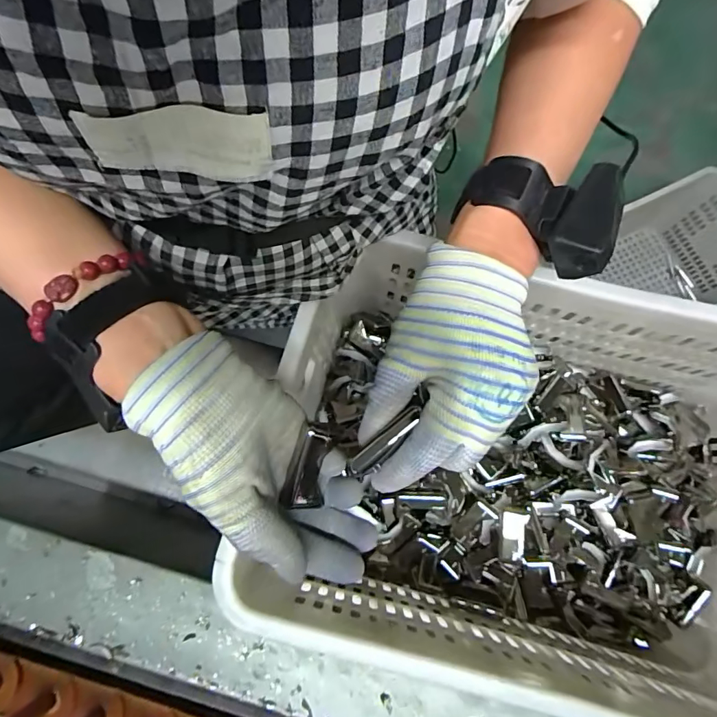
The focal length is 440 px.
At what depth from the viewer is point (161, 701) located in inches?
15.44

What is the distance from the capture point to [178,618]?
430 mm

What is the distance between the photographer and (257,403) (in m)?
0.254

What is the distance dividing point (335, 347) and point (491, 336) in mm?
338

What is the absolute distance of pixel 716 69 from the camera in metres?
1.574

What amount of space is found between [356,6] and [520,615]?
56.0cm

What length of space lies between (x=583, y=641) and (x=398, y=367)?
1.458 feet

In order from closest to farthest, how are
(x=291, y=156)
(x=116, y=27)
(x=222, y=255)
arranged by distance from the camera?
(x=116, y=27) → (x=291, y=156) → (x=222, y=255)

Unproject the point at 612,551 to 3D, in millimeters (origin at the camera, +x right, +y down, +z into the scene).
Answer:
(293, 223, 510)

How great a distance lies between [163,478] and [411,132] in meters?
0.599

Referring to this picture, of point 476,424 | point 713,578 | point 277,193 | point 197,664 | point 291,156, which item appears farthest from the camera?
point 713,578

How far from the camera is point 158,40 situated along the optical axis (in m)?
0.129

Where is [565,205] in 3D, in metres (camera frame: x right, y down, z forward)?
(0.121, -0.090, 0.258)

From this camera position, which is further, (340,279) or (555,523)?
(555,523)

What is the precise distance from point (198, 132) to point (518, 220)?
0.181 m

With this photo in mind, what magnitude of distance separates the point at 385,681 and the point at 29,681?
32.3cm

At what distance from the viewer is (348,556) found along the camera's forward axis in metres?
0.292

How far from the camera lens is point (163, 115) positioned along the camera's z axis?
0.155m

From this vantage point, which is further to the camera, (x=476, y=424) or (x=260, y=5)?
(x=476, y=424)

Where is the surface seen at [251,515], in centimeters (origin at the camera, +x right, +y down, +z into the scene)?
(-5.7, 8.3, 23.4)

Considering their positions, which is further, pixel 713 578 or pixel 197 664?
pixel 713 578

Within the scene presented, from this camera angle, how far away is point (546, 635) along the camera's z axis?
1.560ft

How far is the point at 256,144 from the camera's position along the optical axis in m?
0.165
